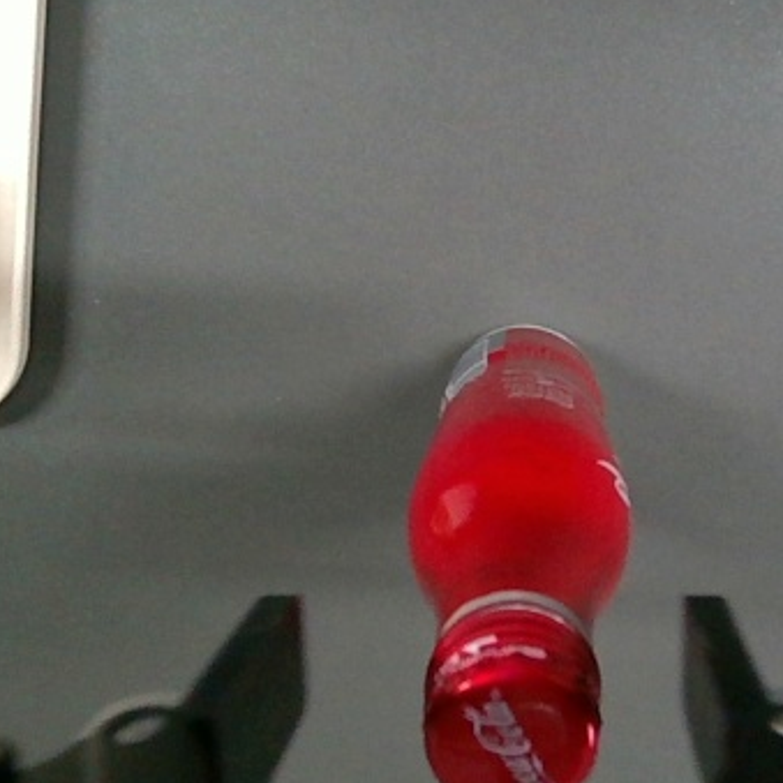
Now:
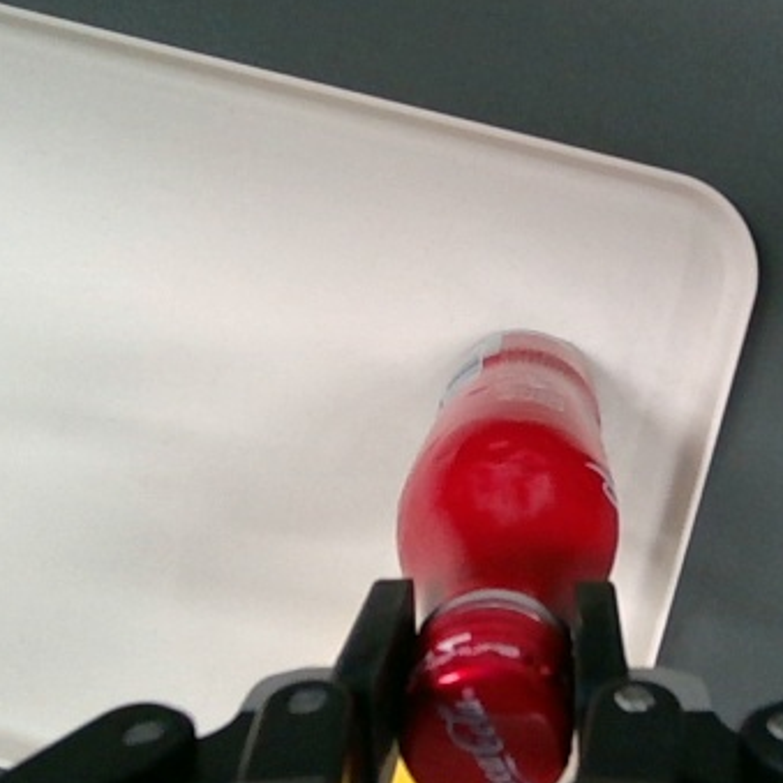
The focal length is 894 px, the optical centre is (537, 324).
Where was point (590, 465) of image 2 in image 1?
moved
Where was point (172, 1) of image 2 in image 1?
out of view
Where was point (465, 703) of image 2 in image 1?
moved
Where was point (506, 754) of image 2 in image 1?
moved
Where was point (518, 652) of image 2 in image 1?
moved
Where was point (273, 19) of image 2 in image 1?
out of view
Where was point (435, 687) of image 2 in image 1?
moved
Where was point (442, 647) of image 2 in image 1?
moved
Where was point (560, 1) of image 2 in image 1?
out of view
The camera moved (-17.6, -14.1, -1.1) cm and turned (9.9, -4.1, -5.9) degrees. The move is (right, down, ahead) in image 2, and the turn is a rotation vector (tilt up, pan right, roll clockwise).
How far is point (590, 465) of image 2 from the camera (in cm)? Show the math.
Match in image 1: it moved, so can't triangulate
Depth by eye ≈ 19.7 cm
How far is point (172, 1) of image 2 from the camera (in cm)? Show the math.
Match in image 1: out of view, so can't triangulate
Depth by eye ≈ 31.9 cm
